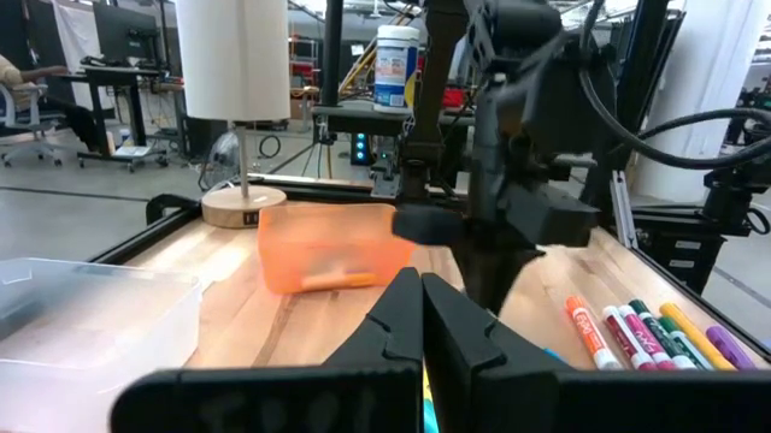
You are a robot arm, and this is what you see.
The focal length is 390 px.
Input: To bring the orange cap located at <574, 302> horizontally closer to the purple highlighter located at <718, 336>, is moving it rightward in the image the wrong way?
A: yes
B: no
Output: B
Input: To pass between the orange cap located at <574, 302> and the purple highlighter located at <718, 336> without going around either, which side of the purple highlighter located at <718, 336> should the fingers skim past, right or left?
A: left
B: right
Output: A
